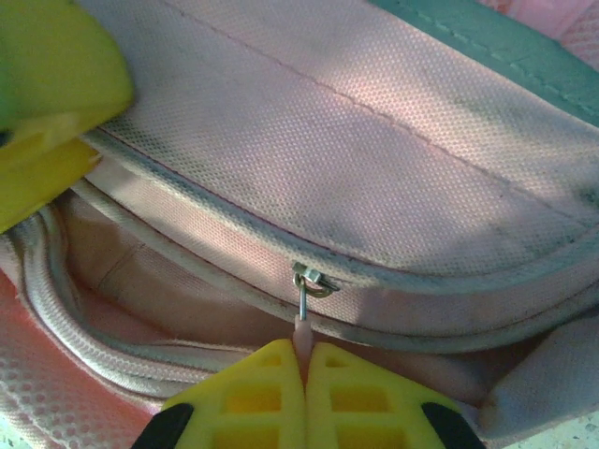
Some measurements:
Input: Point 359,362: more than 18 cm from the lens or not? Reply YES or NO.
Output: NO
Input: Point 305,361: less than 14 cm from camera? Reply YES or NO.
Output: YES
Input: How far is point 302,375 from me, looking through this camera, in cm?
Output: 7.9 cm
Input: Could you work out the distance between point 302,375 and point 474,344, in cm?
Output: 4.8 cm
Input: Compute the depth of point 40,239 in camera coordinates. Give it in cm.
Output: 11.6 cm
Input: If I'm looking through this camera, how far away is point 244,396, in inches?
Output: 2.8 in
